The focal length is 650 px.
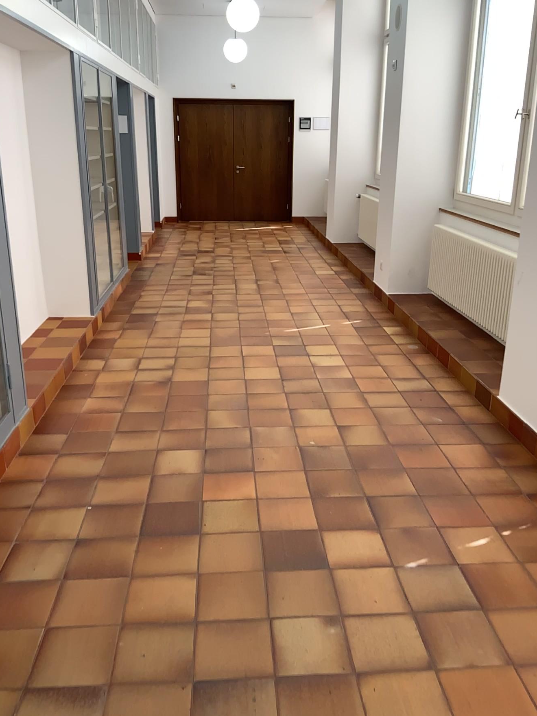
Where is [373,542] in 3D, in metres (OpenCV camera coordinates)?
(0.42, 0.74, 2.66)

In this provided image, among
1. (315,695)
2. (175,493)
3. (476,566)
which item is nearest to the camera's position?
(315,695)

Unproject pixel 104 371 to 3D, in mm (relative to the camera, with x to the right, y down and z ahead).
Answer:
(-1108, 90, 4417)

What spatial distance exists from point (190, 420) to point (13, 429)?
0.95m

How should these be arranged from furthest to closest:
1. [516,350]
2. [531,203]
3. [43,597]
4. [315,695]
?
[516,350] > [531,203] > [43,597] > [315,695]

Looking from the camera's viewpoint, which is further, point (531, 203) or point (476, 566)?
point (531, 203)

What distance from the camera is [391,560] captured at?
2.55 metres

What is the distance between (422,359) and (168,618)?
304cm

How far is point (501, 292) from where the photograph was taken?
4339 millimetres

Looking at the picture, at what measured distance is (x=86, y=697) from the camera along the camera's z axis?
75.6 inches

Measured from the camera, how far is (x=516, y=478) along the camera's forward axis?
3.19m

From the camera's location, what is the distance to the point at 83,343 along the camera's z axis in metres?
4.87

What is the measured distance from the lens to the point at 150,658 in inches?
81.3

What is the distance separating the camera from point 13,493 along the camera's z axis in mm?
2981

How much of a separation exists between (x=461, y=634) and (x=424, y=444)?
1395 mm

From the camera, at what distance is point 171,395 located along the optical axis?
4066mm

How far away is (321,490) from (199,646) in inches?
42.4

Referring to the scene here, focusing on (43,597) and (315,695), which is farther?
(43,597)

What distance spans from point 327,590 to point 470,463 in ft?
4.20

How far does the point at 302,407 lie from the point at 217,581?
64.6 inches

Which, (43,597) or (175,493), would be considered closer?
(43,597)

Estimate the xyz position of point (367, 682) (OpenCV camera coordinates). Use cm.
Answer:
(30, 98, 200)

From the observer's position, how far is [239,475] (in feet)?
10.4
